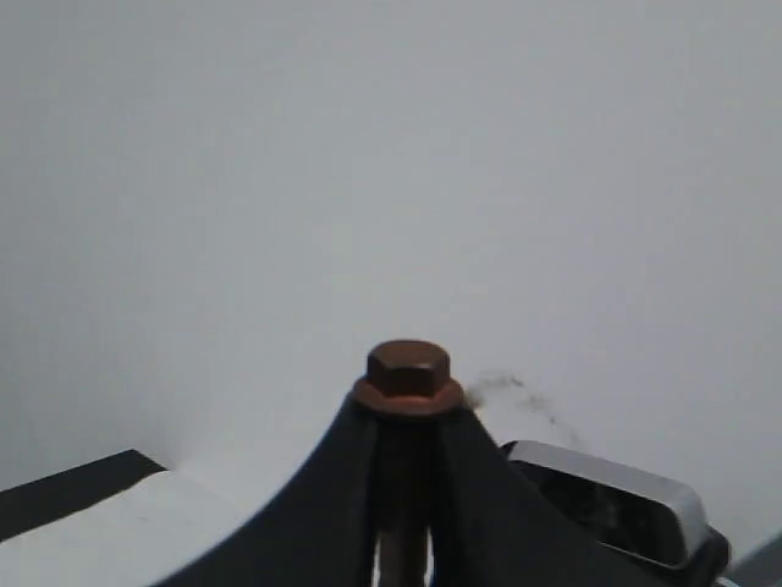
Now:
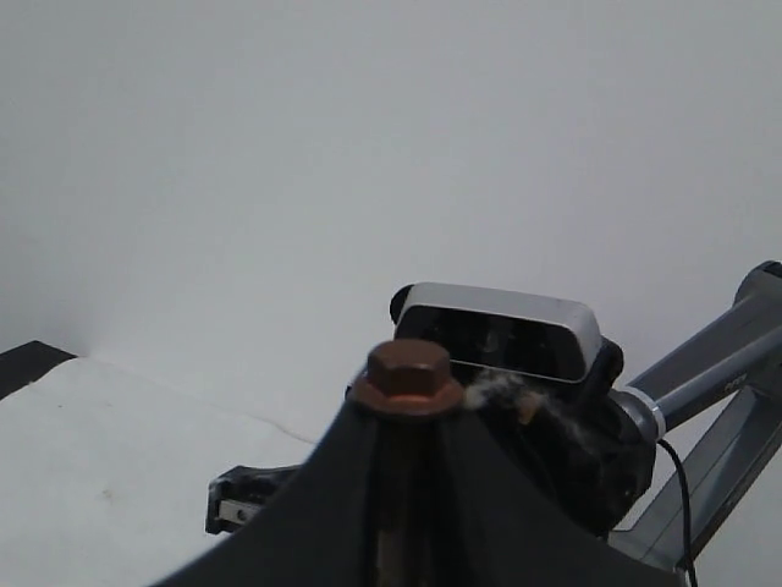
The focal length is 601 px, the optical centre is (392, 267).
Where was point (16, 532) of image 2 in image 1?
out of view
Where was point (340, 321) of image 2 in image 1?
hidden
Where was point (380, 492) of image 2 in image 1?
on the gripper
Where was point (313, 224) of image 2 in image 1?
hidden
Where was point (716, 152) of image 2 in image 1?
out of view
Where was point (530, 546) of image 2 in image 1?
on the gripper
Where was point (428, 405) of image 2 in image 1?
on the gripper
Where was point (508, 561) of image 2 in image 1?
on the gripper
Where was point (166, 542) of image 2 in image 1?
out of view
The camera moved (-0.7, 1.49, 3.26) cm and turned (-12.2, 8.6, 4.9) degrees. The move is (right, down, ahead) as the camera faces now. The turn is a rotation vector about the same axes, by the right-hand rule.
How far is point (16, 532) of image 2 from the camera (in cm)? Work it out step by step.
In image 1: out of view, so can't triangulate
Depth ~ 52.1 cm
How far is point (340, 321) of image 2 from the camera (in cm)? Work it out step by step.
In image 1: hidden, so can't triangulate
Depth ~ 67.5 cm
